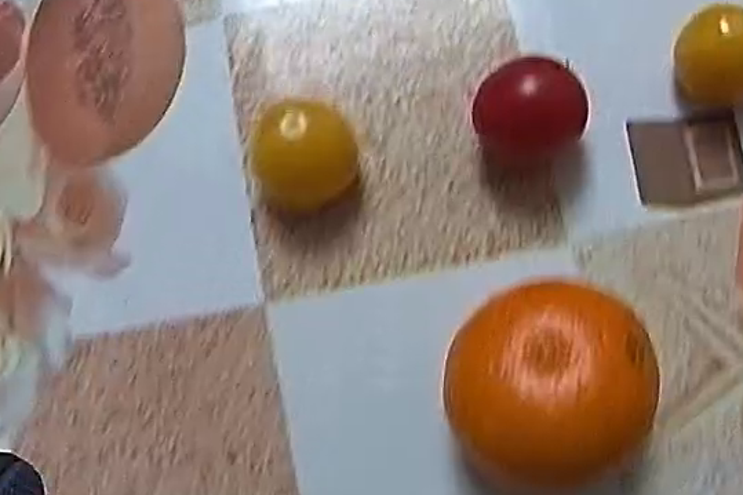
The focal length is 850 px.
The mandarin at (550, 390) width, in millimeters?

38mm

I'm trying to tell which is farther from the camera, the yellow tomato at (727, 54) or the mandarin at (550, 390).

the yellow tomato

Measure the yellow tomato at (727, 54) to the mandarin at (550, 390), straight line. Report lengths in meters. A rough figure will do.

0.08m

